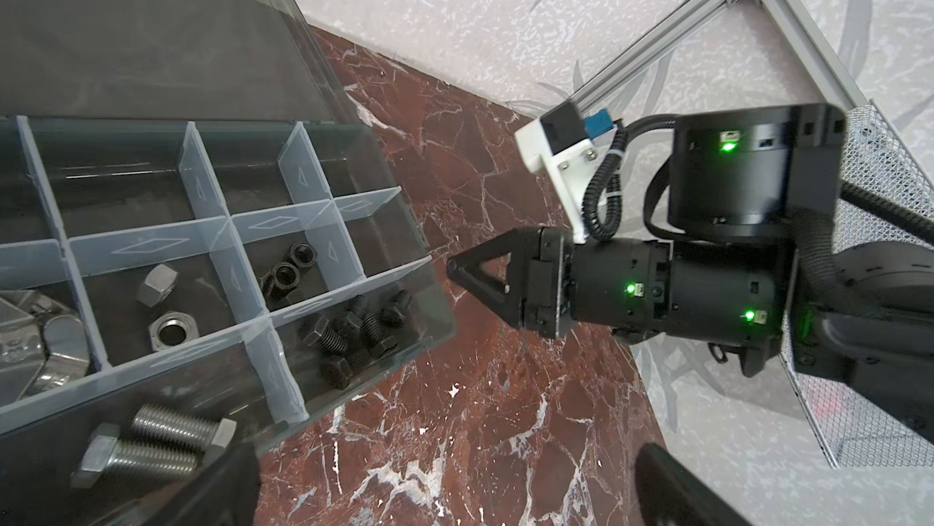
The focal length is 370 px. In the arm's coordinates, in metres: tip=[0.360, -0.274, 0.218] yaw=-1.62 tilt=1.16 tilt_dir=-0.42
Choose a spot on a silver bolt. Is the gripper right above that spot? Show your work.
Silver bolt: at (111, 455)
Where the gripper would land: (230, 490)
Gap right in the image: about -0.064 m
Gap up in the image: about 0.013 m
Image right, in the arm's axes = (cos(yaw), sin(yaw)) = (cos(-1.62), sin(-1.62)) = (-0.049, -0.999)
Image up, in the arm's axes = (-sin(yaw), cos(yaw)) = (0.999, -0.049)
Move = gap right * image right + gap up * image up = -0.064 * (-0.049, -0.999) + 0.013 * (0.999, -0.049) = (0.016, 0.063) m
Target = tip + move = (0.360, -0.274) + (0.016, 0.063) = (0.376, -0.211) m
Length of the move = sqrt(0.016^2 + 0.063^2) = 0.065 m
Lined up (within 0.02 m)? 0.065 >= 0.02, so no
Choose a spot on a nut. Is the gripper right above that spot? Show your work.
Nut: at (159, 281)
Where the gripper would land: (230, 490)
Gap right in the image: about -0.073 m
Gap up in the image: about 0.099 m
Image right, in the arm's axes = (cos(yaw), sin(yaw)) = (cos(-1.62), sin(-1.62)) = (-0.049, -0.999)
Image up, in the arm's axes = (-sin(yaw), cos(yaw)) = (0.999, -0.049)
Move = gap right * image right + gap up * image up = -0.073 * (-0.049, -0.999) + 0.099 * (0.999, -0.049) = (0.102, 0.068) m
Target = tip + move = (0.360, -0.274) + (0.102, 0.068) = (0.462, -0.206) m
Length of the move = sqrt(0.102^2 + 0.068^2) = 0.123 m
Lined up (within 0.02 m)? 0.123 >= 0.02, so no
